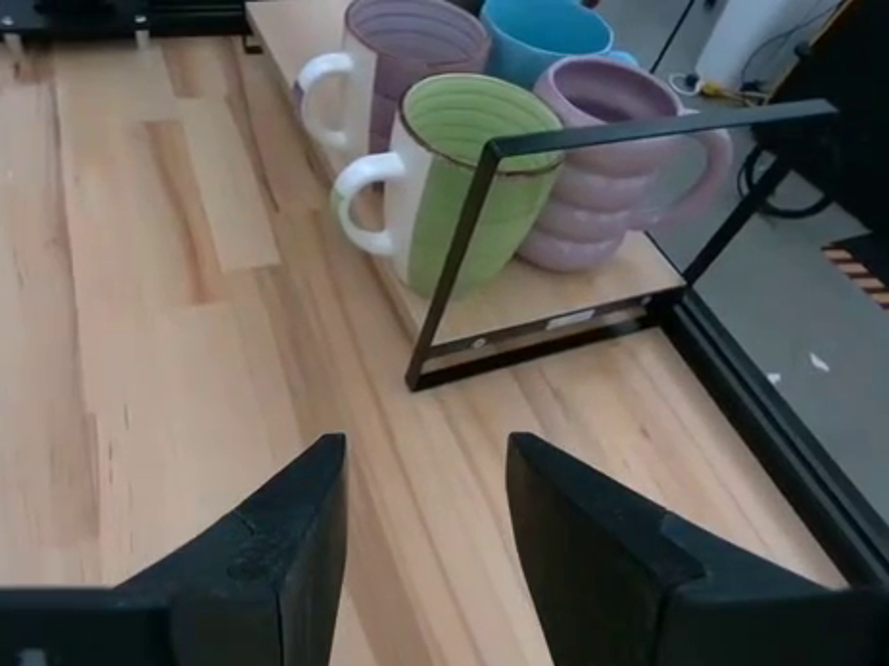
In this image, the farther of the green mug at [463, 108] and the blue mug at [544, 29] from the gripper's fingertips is the blue mug.
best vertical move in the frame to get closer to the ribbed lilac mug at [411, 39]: up
